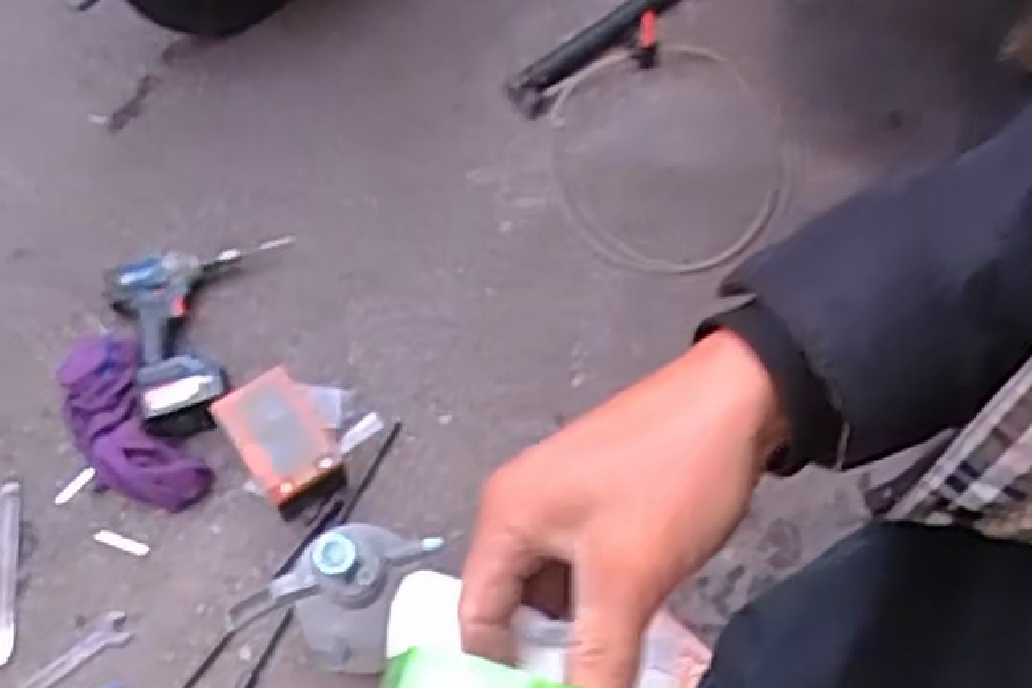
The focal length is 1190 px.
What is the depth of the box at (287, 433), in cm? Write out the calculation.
Endpoints: (257, 376), (327, 496)
Real size: about 17.4 cm
Apparent size = sqrt((327 - 257)^2 + (496 - 376)^2) = 139 px
Distance from the camera = focal length * real size / apparent size = 1190 * 17.4 / 139 = 149.0 cm
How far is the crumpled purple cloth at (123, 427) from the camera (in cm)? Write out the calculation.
Endpoints: (76, 342), (175, 512)
Real size: about 25.0 cm
Apparent size = sqrt((175 - 76)^2 + (512 - 342)^2) = 197 px
Distance from the camera = focal length * real size / apparent size = 1190 * 25.0 / 197 = 151.0 cm
